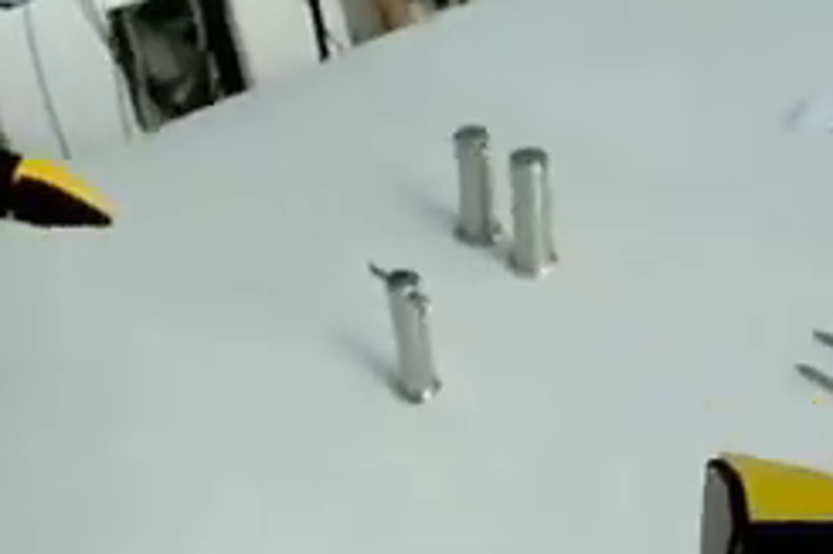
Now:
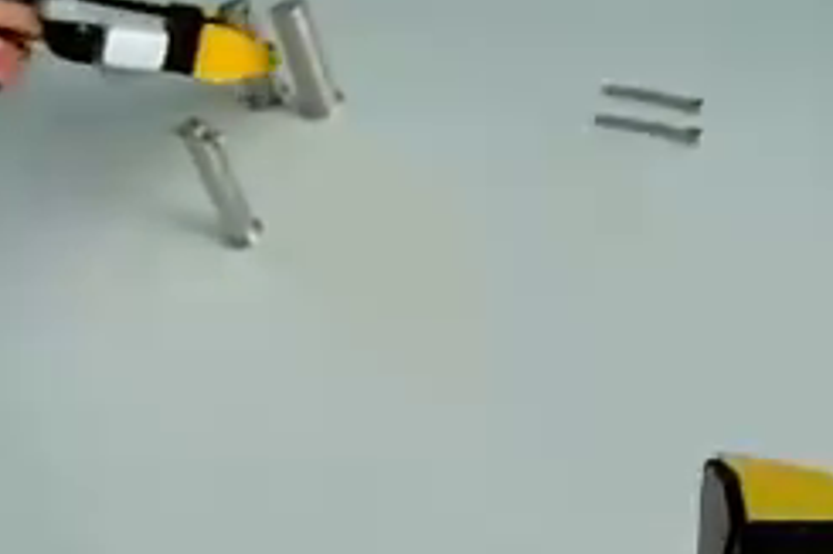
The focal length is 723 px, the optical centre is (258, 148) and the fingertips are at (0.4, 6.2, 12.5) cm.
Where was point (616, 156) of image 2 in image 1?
[808, 418]
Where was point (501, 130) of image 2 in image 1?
[704, 352]
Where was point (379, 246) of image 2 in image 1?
[550, 450]
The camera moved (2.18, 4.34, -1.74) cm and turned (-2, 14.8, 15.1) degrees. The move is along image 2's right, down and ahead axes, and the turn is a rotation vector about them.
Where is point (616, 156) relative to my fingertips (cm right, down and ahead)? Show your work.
Same point in image 1: (808, 418)
Lens distortion: too large to triangulate
Depth ~ 28.3 cm
Right of the camera ~ 15.3 cm
Down from the camera ~ 0.3 cm
Offset = (right, down, depth) - fingertips = (15.3, 0.3, 28.3) - (0.4, 6.2, 12.5) = (14.9, -5.9, 15.8) cm
Is that point where the fingertips would close? no
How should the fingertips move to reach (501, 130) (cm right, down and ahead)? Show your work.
Same point in image 1: (704, 352)
Lens distortion: too large to triangulate
Depth ~ 32.6 cm
Right of the camera ~ 11.4 cm
Down from the camera ~ -0.8 cm
Offset = (right, down, depth) - fingertips = (11.4, -0.8, 32.6) - (0.4, 6.2, 12.5) = (11.0, -7.0, 20.1) cm
Is that point where the fingertips would close? no
